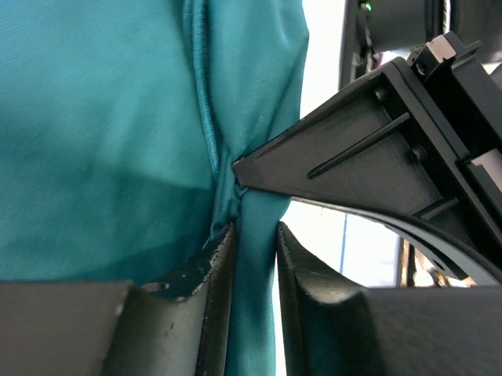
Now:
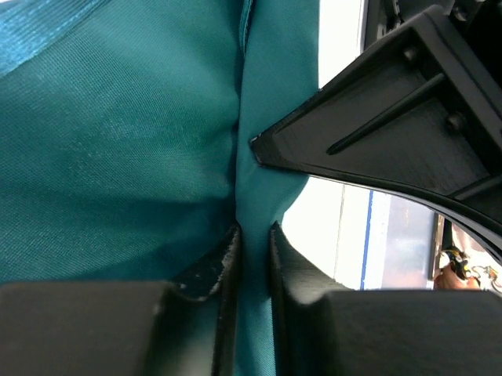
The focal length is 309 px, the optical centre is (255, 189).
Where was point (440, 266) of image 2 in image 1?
hidden
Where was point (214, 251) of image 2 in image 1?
on the gripper
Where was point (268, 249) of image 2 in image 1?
moved
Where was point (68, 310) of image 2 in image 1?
on the gripper
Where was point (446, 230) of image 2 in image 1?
[412, 255]
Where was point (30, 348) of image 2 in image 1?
on the gripper
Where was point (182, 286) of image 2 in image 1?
on the gripper
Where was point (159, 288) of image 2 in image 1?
on the gripper
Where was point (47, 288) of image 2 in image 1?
on the gripper
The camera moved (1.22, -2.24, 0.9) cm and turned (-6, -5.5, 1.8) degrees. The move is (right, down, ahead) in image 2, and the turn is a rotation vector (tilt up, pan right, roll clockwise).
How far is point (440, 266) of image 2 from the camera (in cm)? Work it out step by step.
In image 1: hidden, so can't triangulate
Estimated depth ≈ 62.9 cm
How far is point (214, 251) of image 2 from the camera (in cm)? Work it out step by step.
In image 1: it moves with the camera, so can't triangulate
Estimated depth ≈ 10.9 cm
